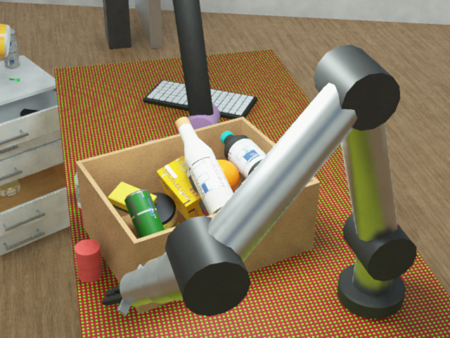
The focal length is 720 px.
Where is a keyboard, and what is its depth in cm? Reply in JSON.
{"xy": [220, 98], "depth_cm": 204.6}
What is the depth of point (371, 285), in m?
1.340
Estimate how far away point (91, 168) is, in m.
1.496
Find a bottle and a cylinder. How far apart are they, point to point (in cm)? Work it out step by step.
Bottle: pixel (204, 168), depth ≈ 139.8 cm
Cylinder: pixel (88, 260), depth ≈ 139.6 cm
Offset in the image plane ≈ 28.6 cm
Depth offset = 139.8 - 139.6 = 0.2 cm
Straight-line distance = √(offset in the image plane² + depth offset²) = √(28.6² + 0.2²) = 28.6 cm
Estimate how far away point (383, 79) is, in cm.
106.6
